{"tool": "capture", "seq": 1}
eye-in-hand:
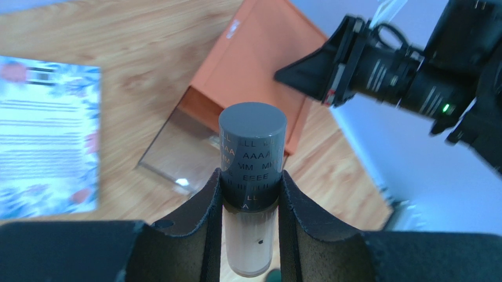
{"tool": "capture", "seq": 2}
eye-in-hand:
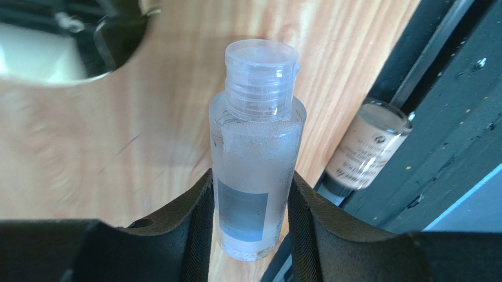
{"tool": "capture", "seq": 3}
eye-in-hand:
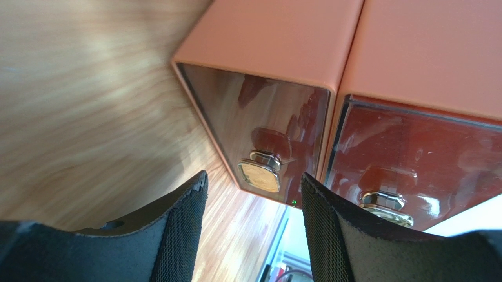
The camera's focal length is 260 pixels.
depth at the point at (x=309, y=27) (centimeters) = 10.5
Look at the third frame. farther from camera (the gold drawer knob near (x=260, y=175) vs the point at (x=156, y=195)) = gold drawer knob near (x=260, y=175)
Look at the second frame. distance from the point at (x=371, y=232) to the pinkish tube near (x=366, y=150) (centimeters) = 9.9
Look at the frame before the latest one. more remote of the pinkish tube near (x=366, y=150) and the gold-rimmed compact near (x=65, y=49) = pinkish tube
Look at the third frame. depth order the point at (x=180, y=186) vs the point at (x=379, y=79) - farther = point at (x=180, y=186)
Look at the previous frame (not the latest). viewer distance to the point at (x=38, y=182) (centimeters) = 14.2
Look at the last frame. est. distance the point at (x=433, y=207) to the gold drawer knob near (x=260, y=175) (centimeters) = 9.9
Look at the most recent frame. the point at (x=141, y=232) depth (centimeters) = 6.2
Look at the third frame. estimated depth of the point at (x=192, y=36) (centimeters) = 11.6
